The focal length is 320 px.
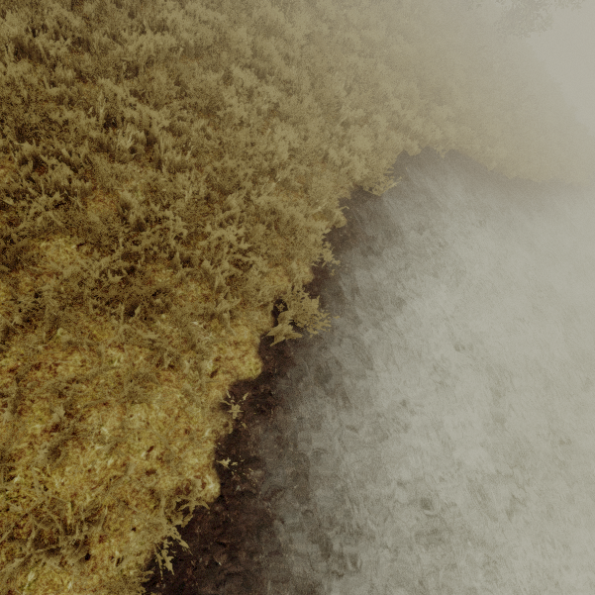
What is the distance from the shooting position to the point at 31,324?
3.24 metres

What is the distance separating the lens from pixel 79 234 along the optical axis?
3.63m

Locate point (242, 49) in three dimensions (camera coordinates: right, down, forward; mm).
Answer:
(-1128, -5028, 6372)

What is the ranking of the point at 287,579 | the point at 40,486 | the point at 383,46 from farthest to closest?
1. the point at 383,46
2. the point at 287,579
3. the point at 40,486

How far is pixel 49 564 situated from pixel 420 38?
17.6m

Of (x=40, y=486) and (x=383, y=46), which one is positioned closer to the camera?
(x=40, y=486)

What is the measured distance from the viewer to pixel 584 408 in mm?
8069

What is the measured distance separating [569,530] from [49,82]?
37.2 ft

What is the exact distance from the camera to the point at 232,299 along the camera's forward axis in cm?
443

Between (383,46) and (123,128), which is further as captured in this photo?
(383,46)

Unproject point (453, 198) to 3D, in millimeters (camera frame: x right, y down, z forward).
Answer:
(4556, -2889, 9226)

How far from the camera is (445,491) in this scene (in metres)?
5.00

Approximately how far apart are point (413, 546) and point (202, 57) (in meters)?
9.17

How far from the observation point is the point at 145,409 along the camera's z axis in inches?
134

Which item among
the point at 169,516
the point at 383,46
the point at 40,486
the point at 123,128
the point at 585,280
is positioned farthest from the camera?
the point at 585,280

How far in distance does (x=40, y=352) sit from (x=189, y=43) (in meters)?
6.03

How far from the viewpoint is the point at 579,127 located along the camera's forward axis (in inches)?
861

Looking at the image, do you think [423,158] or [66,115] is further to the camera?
[423,158]

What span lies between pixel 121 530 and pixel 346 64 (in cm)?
1034

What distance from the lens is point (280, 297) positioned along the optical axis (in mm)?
4843

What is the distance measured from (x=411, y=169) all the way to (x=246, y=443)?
8048mm

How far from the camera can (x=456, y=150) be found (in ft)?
35.2

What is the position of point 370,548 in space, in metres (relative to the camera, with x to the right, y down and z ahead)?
(0.93, 3.19, 4.06)
